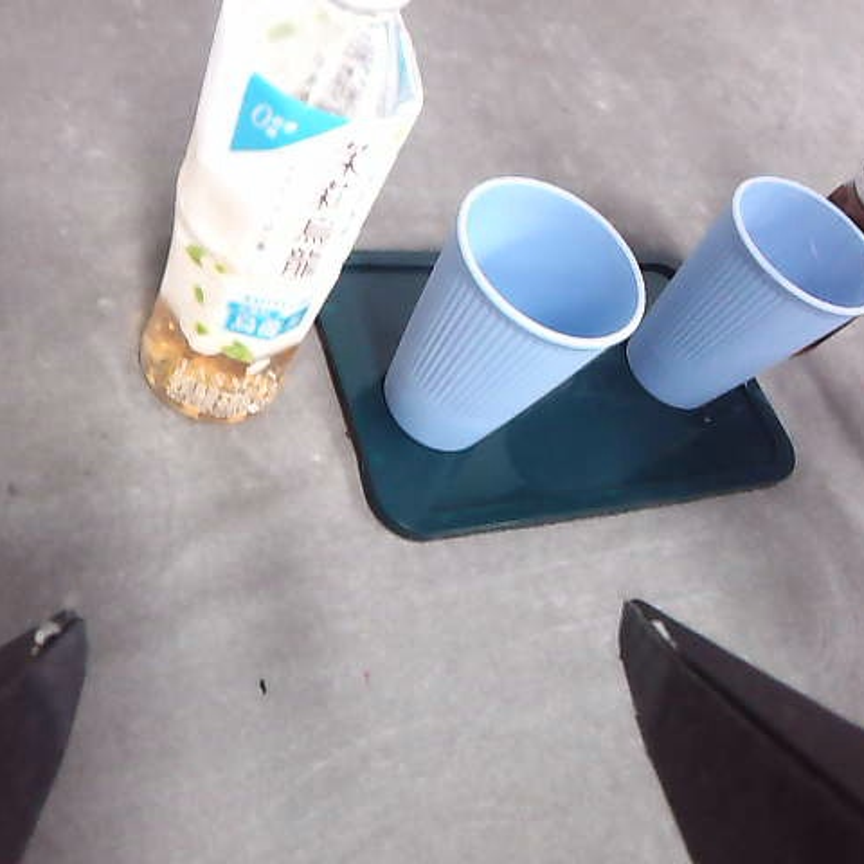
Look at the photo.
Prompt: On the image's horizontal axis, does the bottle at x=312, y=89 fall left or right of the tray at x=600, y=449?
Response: left

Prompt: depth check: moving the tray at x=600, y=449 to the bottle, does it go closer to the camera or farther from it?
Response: closer

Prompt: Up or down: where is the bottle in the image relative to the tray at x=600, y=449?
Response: up

